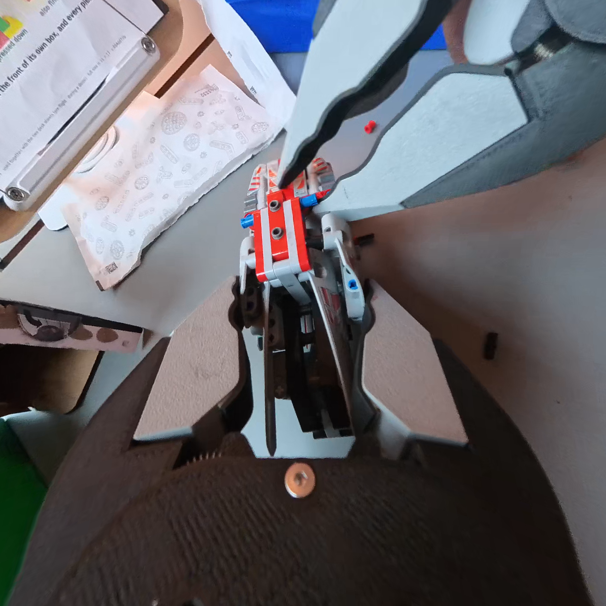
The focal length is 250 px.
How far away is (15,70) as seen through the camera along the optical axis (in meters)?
0.219

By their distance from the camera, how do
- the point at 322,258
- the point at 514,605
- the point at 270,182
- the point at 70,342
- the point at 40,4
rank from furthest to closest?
the point at 40,4 → the point at 70,342 → the point at 270,182 → the point at 322,258 → the point at 514,605

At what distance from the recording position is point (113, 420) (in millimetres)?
64

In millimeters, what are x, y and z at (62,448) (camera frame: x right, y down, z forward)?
(-209, 126, 221)

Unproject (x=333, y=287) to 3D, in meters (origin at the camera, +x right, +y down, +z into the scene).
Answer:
(0.015, -0.007, 0.120)

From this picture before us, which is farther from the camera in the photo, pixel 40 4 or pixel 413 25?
pixel 40 4

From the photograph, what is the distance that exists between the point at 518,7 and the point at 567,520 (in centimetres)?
20.9

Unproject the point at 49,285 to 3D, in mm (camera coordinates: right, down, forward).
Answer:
(-296, -21, 297)

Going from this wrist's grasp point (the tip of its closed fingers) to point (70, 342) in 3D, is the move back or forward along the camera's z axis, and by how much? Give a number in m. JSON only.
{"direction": "forward", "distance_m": 0.029}

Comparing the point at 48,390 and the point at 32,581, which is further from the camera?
the point at 48,390

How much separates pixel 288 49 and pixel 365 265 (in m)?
0.303

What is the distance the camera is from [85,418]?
0.225 m

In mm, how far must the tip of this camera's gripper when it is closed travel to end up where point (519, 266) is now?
144

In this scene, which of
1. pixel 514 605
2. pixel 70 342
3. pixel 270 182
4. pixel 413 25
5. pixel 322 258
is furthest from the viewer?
pixel 70 342

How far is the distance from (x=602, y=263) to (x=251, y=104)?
0.337 m

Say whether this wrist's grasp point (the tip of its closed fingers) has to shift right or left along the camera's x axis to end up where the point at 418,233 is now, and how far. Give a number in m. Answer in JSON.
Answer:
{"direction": "right", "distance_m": 0.089}

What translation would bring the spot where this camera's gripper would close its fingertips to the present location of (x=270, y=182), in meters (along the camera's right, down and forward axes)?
(-0.019, -0.058, 0.002)

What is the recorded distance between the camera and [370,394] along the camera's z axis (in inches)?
2.78

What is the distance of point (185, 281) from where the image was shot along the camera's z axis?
24.3 centimetres

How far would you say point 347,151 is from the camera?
23.7cm

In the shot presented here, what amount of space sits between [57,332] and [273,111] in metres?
0.274

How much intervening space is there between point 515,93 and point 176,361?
124mm

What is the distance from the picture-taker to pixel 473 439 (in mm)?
60

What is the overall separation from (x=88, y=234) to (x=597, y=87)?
1.267ft

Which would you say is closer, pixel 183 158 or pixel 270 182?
pixel 270 182

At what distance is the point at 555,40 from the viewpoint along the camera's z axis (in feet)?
0.209

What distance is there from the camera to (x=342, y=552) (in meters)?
0.041
